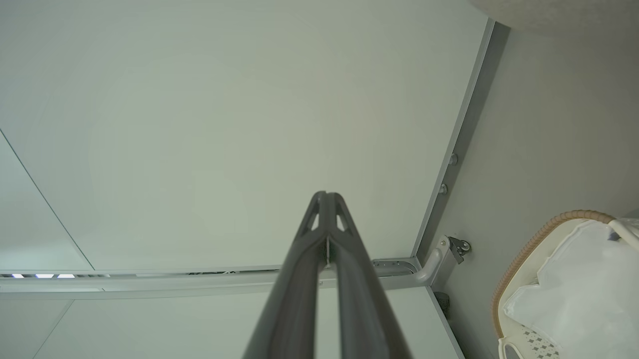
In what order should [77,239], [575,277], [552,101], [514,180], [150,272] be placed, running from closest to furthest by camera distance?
[575,277] → [552,101] → [514,180] → [77,239] → [150,272]

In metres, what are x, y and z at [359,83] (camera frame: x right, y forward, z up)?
(0.096, 0.574, 0.224)

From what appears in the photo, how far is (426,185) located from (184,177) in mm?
698

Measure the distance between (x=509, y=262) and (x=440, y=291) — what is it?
0.35m

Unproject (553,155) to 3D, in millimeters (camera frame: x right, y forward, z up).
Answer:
(454, 457, 44)

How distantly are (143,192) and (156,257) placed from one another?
0.27 m

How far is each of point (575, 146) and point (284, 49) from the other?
58.7 cm

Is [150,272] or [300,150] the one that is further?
[150,272]

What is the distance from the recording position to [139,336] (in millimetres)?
629

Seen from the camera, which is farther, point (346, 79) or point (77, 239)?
point (77, 239)

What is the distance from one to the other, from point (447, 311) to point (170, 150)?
3.234 ft

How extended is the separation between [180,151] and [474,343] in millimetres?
974

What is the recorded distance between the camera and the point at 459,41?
53.5 cm

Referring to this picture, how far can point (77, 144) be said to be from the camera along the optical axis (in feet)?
1.91

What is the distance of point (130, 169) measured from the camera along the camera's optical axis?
632mm

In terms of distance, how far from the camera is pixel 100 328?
638 mm

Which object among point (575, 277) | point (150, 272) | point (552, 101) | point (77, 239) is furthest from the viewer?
point (150, 272)

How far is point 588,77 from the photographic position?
0.39 metres

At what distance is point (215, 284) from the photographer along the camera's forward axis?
775mm

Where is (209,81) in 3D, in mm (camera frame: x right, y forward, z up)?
(-246, 545, 220)

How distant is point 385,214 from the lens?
0.80m

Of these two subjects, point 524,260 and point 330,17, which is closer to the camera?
point 524,260

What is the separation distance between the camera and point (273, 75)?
551mm
